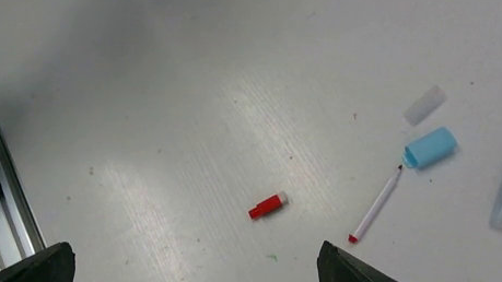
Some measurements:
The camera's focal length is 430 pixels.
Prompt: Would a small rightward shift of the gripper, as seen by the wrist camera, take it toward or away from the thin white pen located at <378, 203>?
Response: toward

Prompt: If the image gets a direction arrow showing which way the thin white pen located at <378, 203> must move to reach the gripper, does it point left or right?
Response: left

